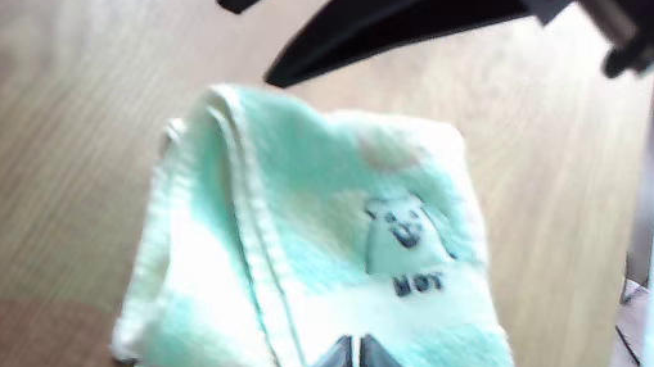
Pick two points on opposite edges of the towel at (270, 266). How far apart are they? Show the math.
True size: about 12.1 cm
Endpoints: (135, 263), (486, 271)
Apparent size = sqrt((486 - 135)^2 + (271 - 263)^2) = 351 px
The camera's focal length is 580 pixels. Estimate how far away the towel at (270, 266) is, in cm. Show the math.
Distance = focal length * true size / apparent size = 580 * 12.1 / 351 = 20.0 cm
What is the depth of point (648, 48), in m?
0.132
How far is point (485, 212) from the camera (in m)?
0.271
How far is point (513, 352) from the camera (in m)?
0.242
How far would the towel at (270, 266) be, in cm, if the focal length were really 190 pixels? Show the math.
Distance = focal length * true size / apparent size = 190 * 12.1 / 351 = 6.5 cm
